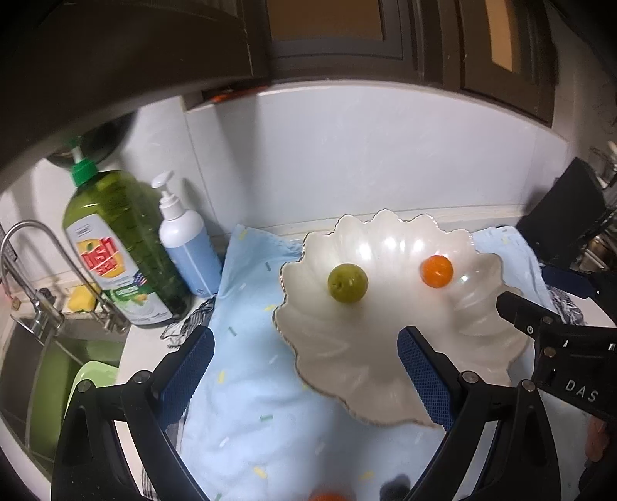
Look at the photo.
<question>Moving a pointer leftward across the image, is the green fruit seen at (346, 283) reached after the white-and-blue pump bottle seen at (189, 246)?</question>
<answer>no</answer>
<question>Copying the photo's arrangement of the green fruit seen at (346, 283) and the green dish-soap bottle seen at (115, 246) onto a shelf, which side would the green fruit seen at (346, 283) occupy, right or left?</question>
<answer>right</answer>
